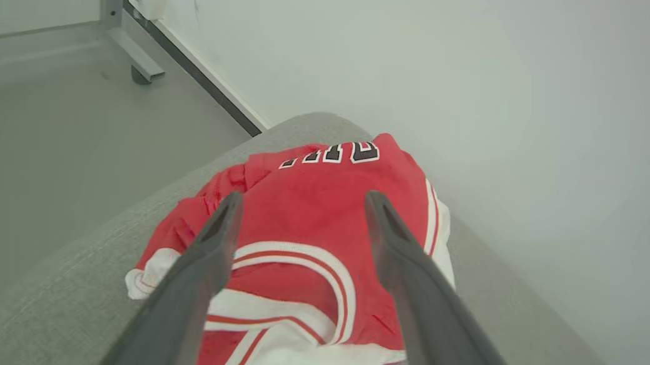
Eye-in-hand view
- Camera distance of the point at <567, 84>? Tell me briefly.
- 0.469 m.
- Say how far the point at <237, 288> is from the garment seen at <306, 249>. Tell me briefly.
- My estimate is 0.049 m.
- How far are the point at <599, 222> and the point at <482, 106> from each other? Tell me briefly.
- Roughly 0.277 m in a straight line.
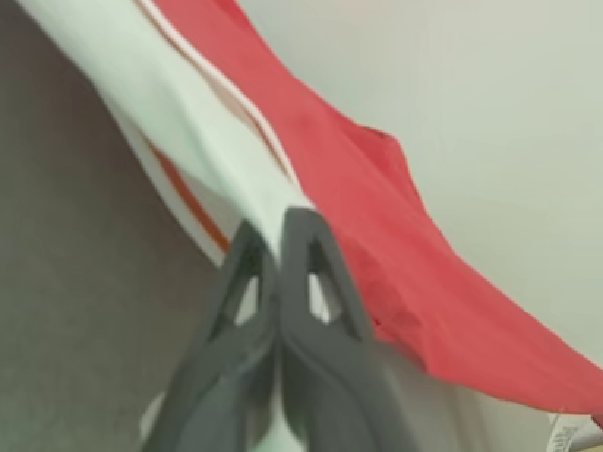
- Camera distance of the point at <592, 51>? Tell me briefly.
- 0.653 m.
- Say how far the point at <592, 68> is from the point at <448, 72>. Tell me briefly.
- My estimate is 0.136 m.
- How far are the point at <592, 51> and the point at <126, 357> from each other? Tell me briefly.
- Roughly 0.580 m in a straight line.
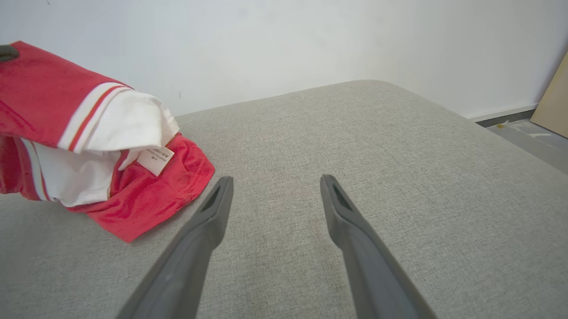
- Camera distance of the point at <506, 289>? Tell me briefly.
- 0.140 m.
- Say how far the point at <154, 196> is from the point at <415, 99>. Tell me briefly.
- My estimate is 0.401 m.
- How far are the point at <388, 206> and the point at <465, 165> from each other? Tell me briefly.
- Roughly 0.107 m in a straight line.
